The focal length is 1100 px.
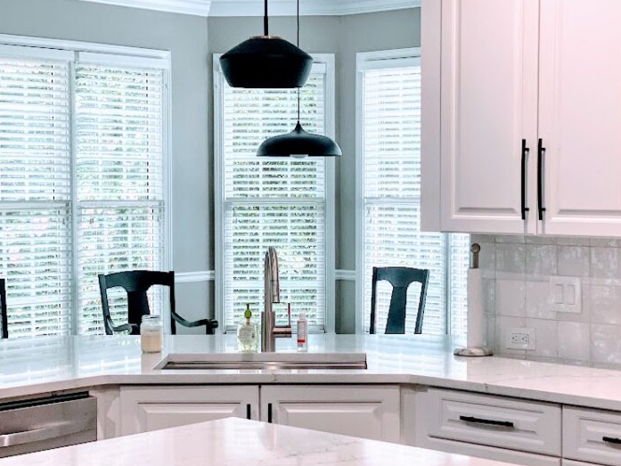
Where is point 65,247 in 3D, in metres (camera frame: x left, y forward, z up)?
(1.46, 6.61, -0.09)

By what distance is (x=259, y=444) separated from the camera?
2253 millimetres

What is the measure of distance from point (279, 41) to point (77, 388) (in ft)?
4.06

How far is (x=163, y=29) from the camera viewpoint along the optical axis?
7.05 m

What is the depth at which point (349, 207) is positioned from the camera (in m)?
7.22

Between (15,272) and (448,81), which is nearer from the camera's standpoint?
(448,81)

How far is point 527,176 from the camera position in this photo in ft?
11.5

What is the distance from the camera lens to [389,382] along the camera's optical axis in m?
3.48

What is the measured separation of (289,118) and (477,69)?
368cm

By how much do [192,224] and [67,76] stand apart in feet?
4.21

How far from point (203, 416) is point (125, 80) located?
12.4ft

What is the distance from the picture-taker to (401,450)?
2.18 m

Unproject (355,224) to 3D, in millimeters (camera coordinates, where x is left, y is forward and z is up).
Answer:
(-297, 7148, 58)

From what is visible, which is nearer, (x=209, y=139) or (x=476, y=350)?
(x=476, y=350)

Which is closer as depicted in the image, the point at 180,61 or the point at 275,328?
the point at 275,328

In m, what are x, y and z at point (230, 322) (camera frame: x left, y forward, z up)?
(0.53, 7.27, -0.59)

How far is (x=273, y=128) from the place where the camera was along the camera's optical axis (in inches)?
285

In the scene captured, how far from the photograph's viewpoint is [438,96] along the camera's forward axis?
3705mm

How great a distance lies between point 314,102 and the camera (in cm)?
722

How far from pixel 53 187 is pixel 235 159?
1.28 metres

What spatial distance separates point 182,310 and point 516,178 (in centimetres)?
402
